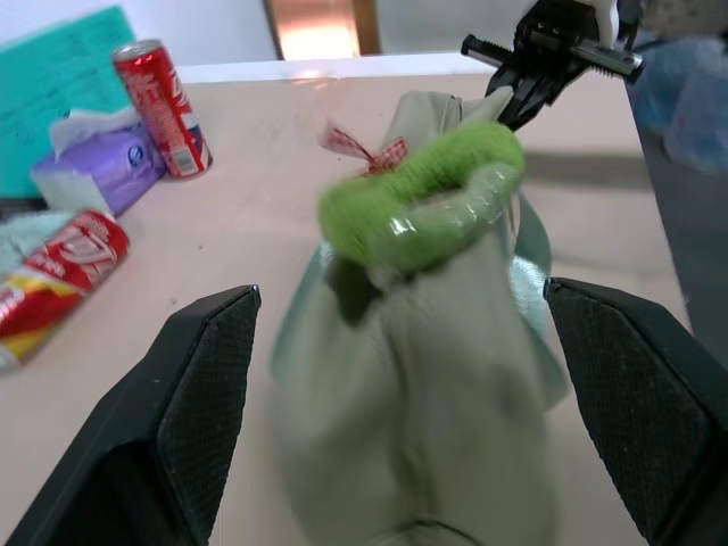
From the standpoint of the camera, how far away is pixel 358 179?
0.158 meters

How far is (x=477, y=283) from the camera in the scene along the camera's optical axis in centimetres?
13.6

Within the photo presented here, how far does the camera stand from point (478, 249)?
14.4cm

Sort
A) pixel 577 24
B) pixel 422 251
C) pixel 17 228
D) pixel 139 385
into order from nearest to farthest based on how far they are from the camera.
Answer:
pixel 139 385
pixel 422 251
pixel 577 24
pixel 17 228

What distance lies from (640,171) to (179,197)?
1.548ft

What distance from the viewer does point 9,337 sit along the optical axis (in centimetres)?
32.9

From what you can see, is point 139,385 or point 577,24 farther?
point 577,24

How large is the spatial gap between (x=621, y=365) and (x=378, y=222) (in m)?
0.082

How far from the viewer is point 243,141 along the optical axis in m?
0.571

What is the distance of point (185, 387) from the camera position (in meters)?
0.064

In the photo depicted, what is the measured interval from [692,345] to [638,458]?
0.020 m

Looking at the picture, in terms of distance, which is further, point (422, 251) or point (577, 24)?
point (577, 24)

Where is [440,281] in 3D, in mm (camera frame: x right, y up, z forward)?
(24, -3, 138)

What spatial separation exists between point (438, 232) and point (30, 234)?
469 mm

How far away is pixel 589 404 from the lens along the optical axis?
0.084 metres

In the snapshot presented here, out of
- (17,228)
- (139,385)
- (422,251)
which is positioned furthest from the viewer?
(17,228)

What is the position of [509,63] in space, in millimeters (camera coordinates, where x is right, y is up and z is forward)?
(97, 141, 299)

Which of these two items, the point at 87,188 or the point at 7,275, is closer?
the point at 7,275

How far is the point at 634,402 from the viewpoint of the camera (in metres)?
0.070

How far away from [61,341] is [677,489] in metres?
0.417

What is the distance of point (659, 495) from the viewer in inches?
2.58

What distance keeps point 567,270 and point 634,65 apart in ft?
0.475

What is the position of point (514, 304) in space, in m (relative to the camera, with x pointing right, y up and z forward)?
(0.045, -0.009, 0.134)
